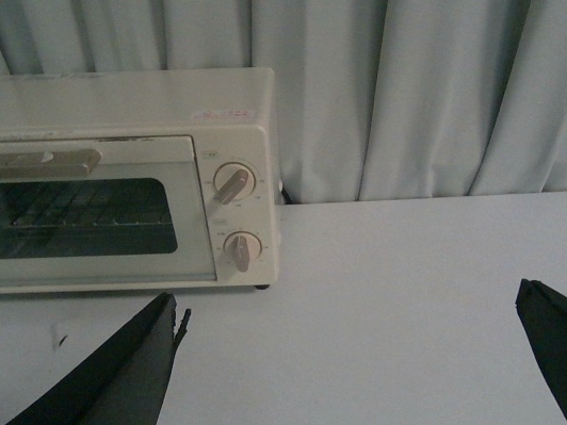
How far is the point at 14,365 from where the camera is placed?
40.4 cm

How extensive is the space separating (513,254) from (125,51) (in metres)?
0.53

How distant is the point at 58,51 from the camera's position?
1.681 ft

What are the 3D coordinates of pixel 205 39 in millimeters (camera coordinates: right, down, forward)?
(-93, -206, 502)

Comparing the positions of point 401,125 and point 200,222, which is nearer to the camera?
point 200,222

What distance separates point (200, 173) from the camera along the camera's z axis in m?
0.38

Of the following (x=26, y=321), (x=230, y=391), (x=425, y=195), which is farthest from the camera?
(x=425, y=195)

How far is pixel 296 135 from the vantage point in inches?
21.61

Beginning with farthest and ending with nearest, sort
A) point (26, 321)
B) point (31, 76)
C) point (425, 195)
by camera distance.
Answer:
point (425, 195), point (31, 76), point (26, 321)

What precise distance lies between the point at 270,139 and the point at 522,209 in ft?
1.38

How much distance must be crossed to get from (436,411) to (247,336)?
0.18m

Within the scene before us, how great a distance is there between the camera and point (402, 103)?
51.6 centimetres

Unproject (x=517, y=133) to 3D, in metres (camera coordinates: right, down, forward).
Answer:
(0.307, -0.104, 0.543)

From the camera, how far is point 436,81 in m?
0.50

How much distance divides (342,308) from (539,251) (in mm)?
270

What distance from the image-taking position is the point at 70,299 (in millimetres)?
474

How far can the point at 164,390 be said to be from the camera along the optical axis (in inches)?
3.69

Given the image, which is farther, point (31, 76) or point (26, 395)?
point (31, 76)

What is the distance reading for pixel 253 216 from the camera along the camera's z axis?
40.1cm

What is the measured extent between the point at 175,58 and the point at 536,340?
1.664 feet

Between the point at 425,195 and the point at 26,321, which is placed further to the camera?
the point at 425,195

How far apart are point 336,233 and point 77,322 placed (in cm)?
31.6

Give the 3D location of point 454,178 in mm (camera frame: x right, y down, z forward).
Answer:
(245, -49, 599)
